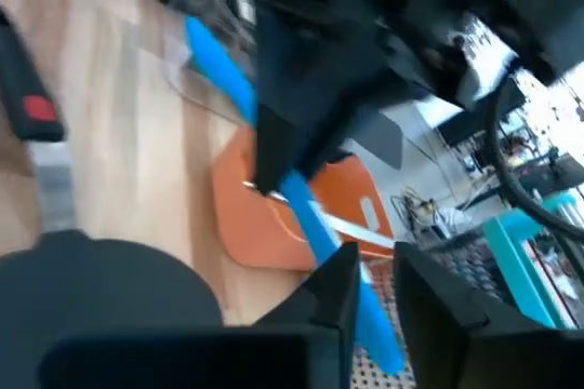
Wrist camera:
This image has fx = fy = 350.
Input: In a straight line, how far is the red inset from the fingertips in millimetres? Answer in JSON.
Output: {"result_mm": 240}
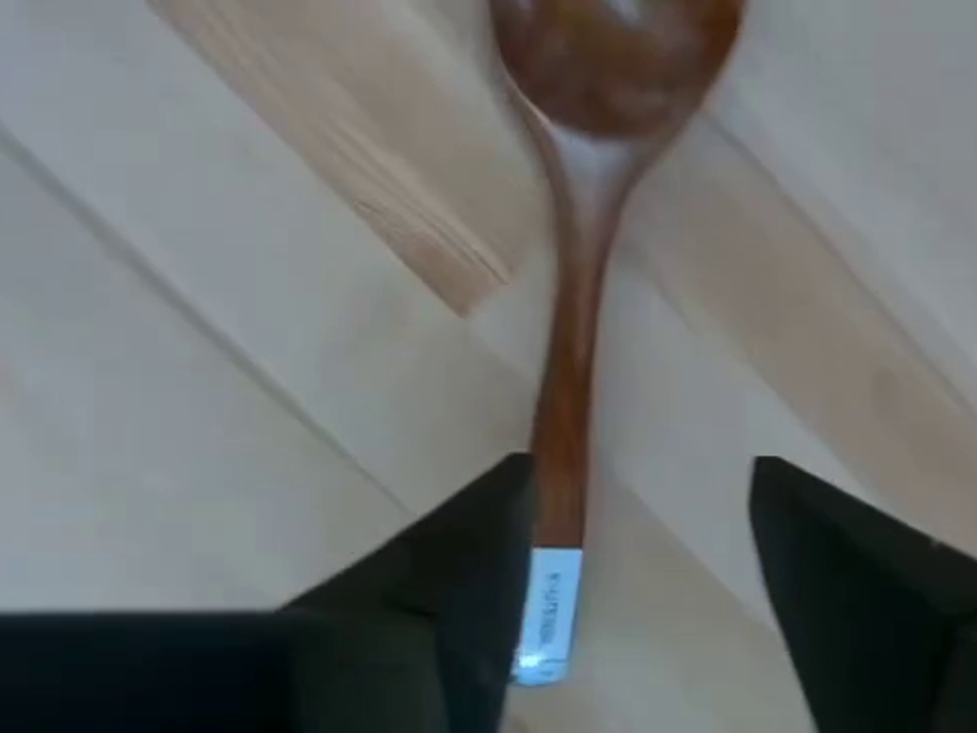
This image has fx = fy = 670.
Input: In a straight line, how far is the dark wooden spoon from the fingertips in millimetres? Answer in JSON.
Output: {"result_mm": 88}
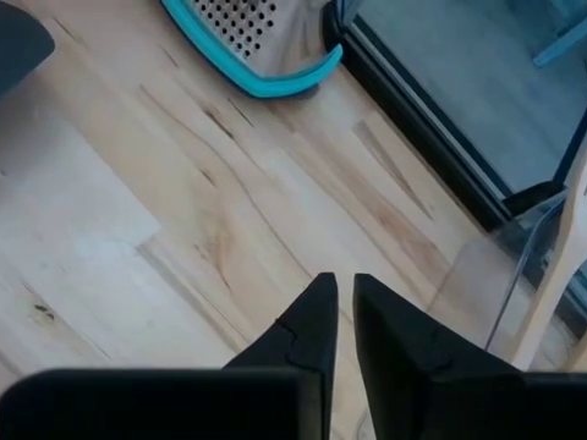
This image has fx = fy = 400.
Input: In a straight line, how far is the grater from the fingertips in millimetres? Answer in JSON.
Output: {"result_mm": 205}
